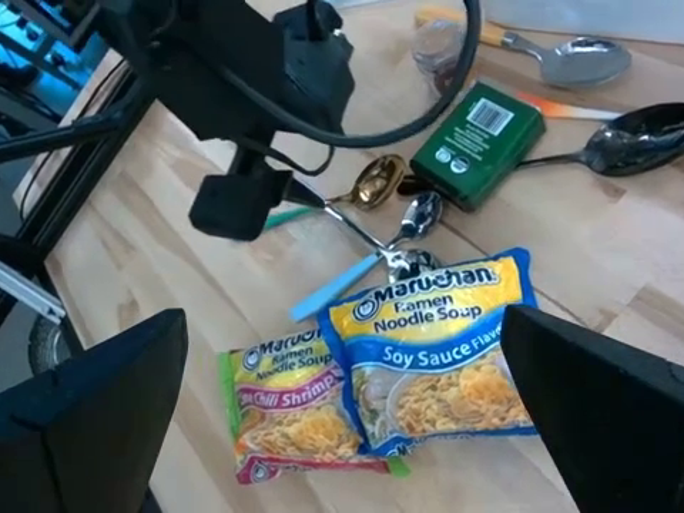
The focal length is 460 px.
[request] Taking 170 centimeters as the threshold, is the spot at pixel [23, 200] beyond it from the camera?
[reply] no
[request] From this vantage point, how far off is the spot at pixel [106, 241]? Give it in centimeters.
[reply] Depth: 57.0 centimeters.
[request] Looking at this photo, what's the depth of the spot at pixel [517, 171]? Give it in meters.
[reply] The spot at pixel [517, 171] sits about 0.352 meters away.
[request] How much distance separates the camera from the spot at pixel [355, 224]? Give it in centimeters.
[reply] Roughly 40.4 centimeters from the viewpoint.
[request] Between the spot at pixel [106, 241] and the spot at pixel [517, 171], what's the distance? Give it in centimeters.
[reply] Estimated: 48.4 centimeters.
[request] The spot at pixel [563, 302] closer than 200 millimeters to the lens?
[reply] no
